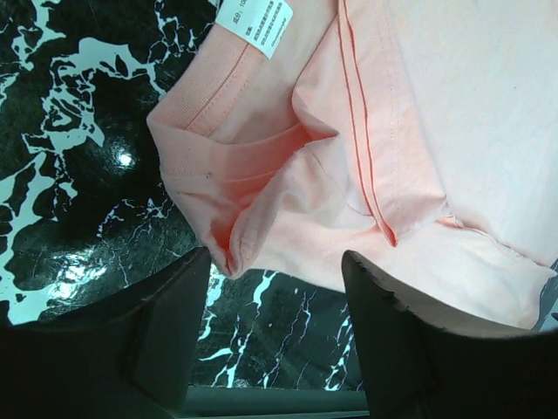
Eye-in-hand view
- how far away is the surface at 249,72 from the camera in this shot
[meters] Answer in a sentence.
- Along the camera's viewing axis, the surface at 249,72 is 0.17 m out.
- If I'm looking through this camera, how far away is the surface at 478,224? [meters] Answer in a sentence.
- The picture puts the surface at 478,224 at a depth of 0.37 m.
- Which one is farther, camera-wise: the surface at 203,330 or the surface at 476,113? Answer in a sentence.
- Depth comparison of the surface at 203,330 and the surface at 476,113: the farther is the surface at 476,113.
